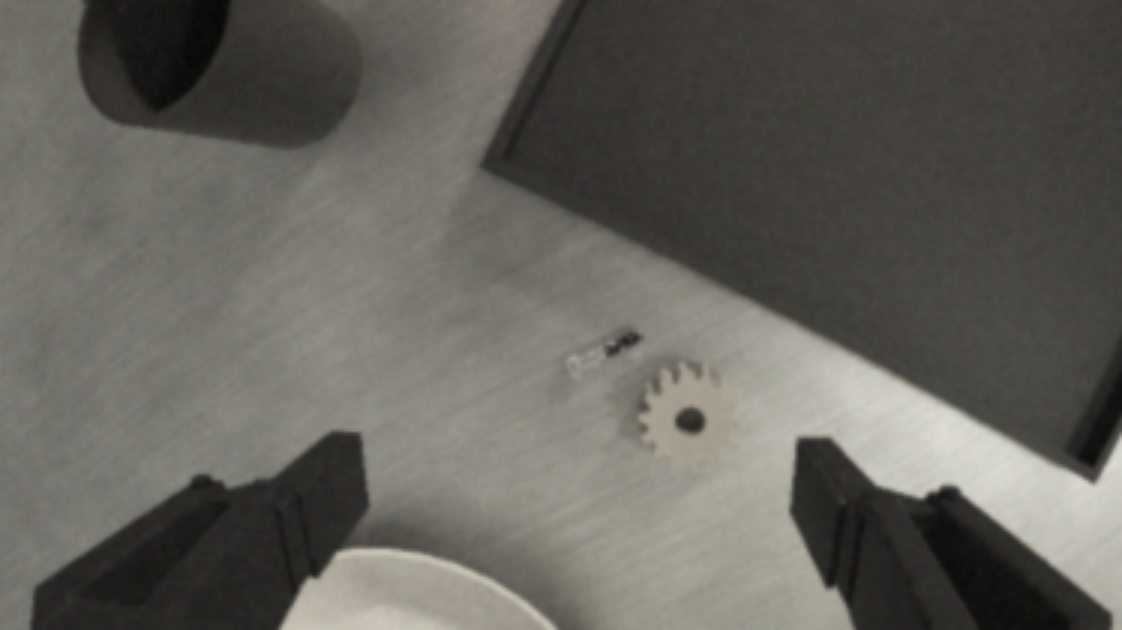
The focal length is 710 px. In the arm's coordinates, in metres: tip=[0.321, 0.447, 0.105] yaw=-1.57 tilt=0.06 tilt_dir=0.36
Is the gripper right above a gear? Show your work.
Gear: at (697, 430)
Going straight down, the gripper lands at: (599, 369)
Gap right in the image ≈ 0.039 m
Gap up in the image ≈ -0.021 m
Image right, in the arm's axes = (cos(yaw), sin(yaw)) = (cos(-1.57), sin(-1.57)) = (0.001, -1.000)
Image up, in the arm's axes = (-sin(yaw), cos(yaw)) = (1.000, 0.001)
Move = gap right × image right + gap up × image up = 0.039 × (0.001, -1.000) + (-0.021) × (1.000, 0.001) = (-0.021, -0.039) m
New position = tip + move = (0.321, 0.447) + (-0.021, -0.039) = (0.300, 0.408) m
Distance to move = √((-0.021)² + (-0.039)²) = 0.044 m
Lined up (within 0.02 m)? 0.044 ≥ 0.02, so no
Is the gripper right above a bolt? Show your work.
Bolt: at (601, 355)
Going straight down, the gripper lands at: (599, 369)
Gap right in the image ≈ 0.001 m
Gap up in the image ≈ 0.007 m
Image right, in the arm's axes = (cos(yaw), sin(yaw)) = (cos(-1.57), sin(-1.57)) = (0.001, -1.000)
Image up, in the arm's axes = (-sin(yaw), cos(yaw)) = (1.000, 0.001)
Move = gap right × image right + gap up × image up = 0.001 × (0.001, -1.000) + 0.007 × (1.000, 0.001) = (0.007, -0.001) m
New position = tip + move = (0.321, 0.447) + (0.007, -0.001) = (0.328, 0.446) m
Distance to move = √(0.007² + (-0.001)²) = 0.007 m
Lined up (within 0.02 m)? 0.007 < 0.02, so yes
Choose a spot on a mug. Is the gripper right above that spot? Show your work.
Mug: at (178, 28)
Going straight down, the gripper lands at: (599, 369)
Gap right in the image ≈ -0.161 m
Gap up in the image ≈ 0.141 m
Image right, in the arm's axes = (cos(yaw), sin(yaw)) = (cos(-1.57), sin(-1.57)) = (0.001, -1.000)
Image up, in the arm's axes = (-sin(yaw), cos(yaw)) = (1.000, 0.001)
Move = gap right × image right + gap up × image up = -0.161 × (0.001, -1.000) + 0.141 × (1.000, 0.001) = (0.141, 0.161) m
New position = tip + move = (0.321, 0.447) + (0.141, 0.161) = (0.462, 0.608) m
Distance to move = √(0.141² + 0.161²) = 0.214 m
Lined up (within 0.02 m)? 0.214 ≥ 0.02, so no
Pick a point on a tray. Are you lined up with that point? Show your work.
Tray: at (901, 100)
Going straight down, the gripper lands at: (599, 369)
Gap right in the image ≈ 0.123 m
Gap up in the image ≈ 0.114 m
Image right, in the arm's axes = (cos(yaw), sin(yaw)) = (cos(-1.57), sin(-1.57)) = (0.001, -1.000)
Image up, in the arm's axes = (-sin(yaw), cos(yaw)) = (1.000, 0.001)
Move = gap right × image right + gap up × image up = 0.123 × (0.001, -1.000) + 0.114 × (1.000, 0.001) = (0.114, -0.123) m
New position = tip + move = (0.321, 0.447) + (0.114, -0.123) = (0.435, 0.324) m
Distance to move = √(0.114² + (-0.123)²) = 0.168 m
Lined up (within 0.02 m)? 0.168 ≥ 0.02, so no
